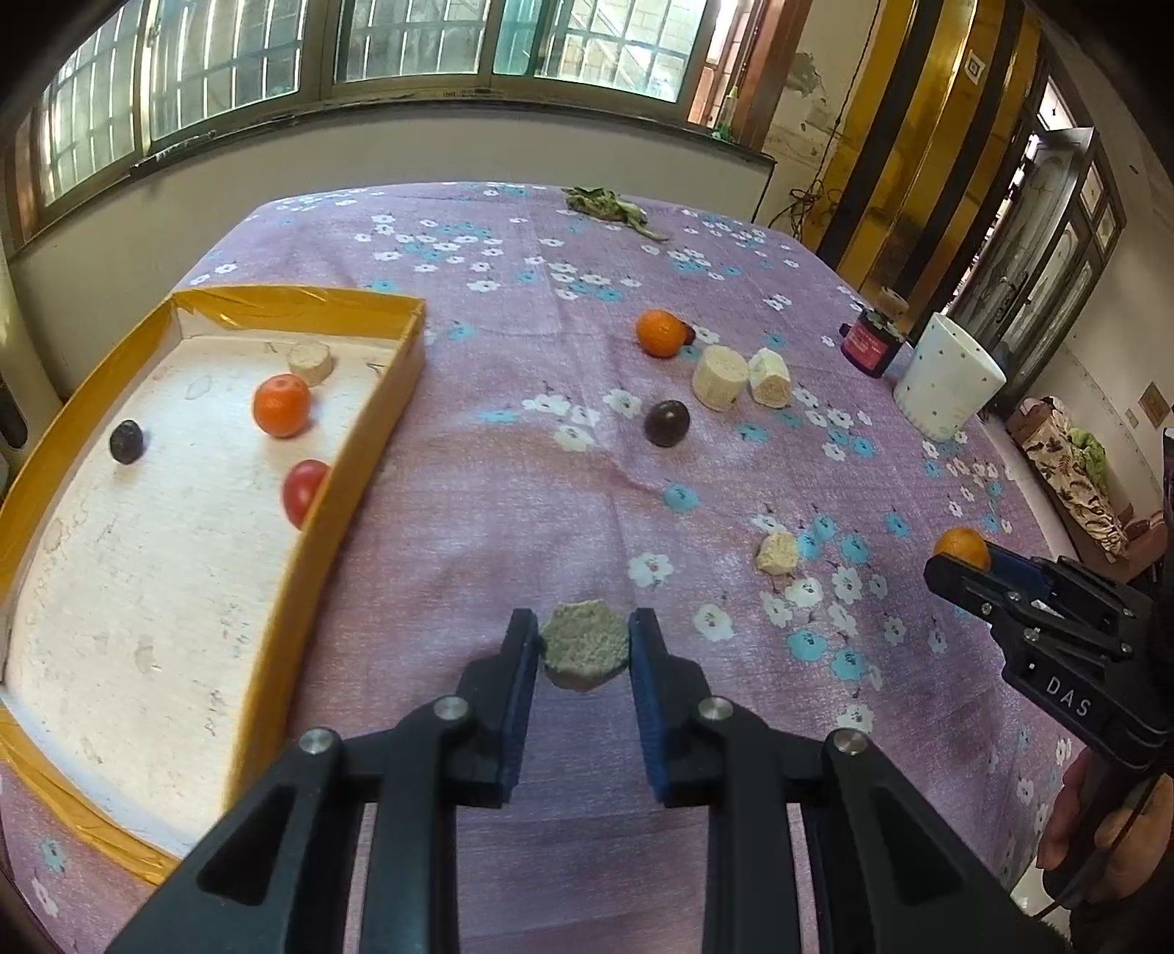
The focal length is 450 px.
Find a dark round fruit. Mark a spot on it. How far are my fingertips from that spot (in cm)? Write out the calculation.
Where the fingertips would meet: at (579, 623), depth ≈ 13.1 cm
Dark round fruit: at (666, 425), depth ≈ 24.7 cm
Ahead = object depth − fingertip depth = 24.7 − 13.1 = 11.6 cm
Right of the fingertips ≈ 4.8 cm
Down from the fingertips ≈ -7.9 cm
Total distance = √(ahead² + right² + down²) = √(11.6² + 4.8² + (-7.9)²) = 14.8 cm
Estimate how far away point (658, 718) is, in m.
0.076
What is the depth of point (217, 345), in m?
0.239
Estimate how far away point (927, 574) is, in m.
0.156
